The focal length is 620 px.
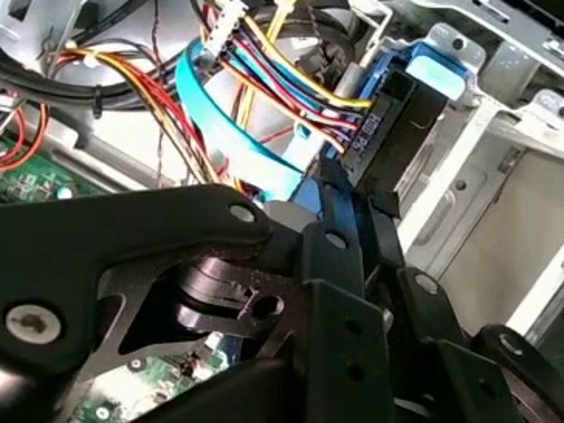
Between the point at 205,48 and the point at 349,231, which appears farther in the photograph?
the point at 205,48

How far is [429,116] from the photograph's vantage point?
18.1 cm

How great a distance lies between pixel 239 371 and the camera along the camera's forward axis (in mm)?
84

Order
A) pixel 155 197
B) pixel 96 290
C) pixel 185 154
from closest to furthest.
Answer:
pixel 96 290, pixel 155 197, pixel 185 154

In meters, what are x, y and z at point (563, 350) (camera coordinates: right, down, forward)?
(0.081, 0.040, 0.170)

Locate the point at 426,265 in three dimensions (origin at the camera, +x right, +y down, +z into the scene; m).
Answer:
(0.083, 0.031, 0.345)

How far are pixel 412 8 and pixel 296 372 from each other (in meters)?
0.13

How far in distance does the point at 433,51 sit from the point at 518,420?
0.12 metres

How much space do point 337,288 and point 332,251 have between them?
17mm

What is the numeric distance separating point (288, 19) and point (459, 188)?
0.467 feet

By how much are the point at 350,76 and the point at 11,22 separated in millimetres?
171

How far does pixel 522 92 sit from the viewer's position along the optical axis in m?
0.18

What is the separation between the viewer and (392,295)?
0.13 meters

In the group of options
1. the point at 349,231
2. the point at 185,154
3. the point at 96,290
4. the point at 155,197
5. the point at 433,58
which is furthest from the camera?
the point at 185,154

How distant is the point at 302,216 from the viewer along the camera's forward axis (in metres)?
0.13

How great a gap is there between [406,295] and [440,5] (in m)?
0.08

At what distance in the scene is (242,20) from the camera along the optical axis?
0.17 metres

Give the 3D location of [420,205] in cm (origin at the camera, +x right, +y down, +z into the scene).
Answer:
(4.2, -0.2, 18.6)

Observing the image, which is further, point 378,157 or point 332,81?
point 332,81

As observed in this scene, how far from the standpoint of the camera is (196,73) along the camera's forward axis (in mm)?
175

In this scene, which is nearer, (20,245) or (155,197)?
(20,245)

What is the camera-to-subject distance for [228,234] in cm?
10.5

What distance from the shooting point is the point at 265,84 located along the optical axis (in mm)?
178
